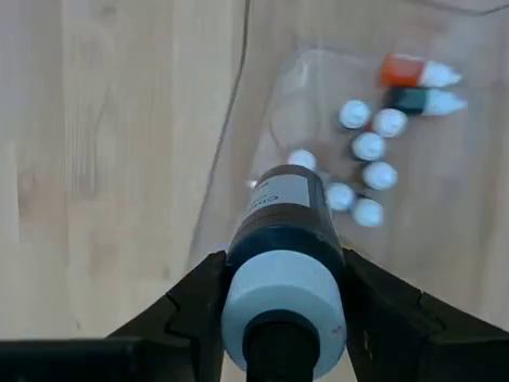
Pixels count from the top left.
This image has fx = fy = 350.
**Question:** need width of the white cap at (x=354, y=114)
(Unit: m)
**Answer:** Somewhere near 0.018 m.

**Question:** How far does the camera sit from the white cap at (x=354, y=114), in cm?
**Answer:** 22.3 cm.

